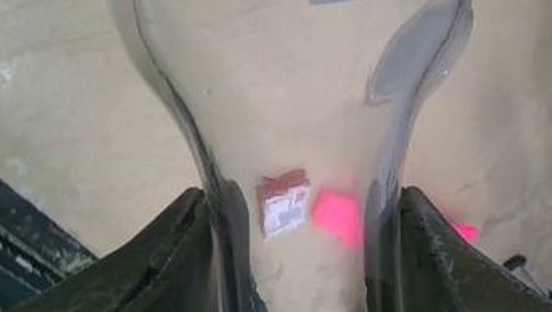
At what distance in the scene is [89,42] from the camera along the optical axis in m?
0.33

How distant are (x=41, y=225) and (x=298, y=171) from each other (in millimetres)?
297

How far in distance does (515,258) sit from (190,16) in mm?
636

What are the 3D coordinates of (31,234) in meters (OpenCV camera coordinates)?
(-0.129, 0.040, 0.390)

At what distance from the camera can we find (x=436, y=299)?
0.09 meters

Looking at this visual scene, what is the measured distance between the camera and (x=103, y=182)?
389 millimetres

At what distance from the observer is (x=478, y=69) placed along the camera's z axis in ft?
1.55

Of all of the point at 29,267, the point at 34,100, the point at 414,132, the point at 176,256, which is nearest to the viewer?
the point at 176,256

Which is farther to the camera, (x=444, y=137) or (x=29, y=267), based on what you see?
(x=444, y=137)

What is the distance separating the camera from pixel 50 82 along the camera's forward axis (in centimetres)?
33.4

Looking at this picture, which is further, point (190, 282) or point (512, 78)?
point (512, 78)

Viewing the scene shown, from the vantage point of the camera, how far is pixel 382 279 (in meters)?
0.12

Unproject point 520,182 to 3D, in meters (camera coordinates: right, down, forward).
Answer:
(0.218, 0.024, 0.603)

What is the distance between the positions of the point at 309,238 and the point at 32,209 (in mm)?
289

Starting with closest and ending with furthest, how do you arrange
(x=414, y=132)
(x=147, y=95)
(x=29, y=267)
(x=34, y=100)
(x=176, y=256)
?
(x=176, y=256) < (x=34, y=100) < (x=147, y=95) < (x=29, y=267) < (x=414, y=132)

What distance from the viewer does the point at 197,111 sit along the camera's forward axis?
125 millimetres

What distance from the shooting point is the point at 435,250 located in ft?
0.33

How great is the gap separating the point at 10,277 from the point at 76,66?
13.4 centimetres

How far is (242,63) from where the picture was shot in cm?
12.5

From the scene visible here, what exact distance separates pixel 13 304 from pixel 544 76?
0.39 meters

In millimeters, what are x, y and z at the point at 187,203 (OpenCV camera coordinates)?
(-16, 8, 130)

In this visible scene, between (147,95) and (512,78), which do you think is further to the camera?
(512,78)

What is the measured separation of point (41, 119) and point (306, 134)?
251mm
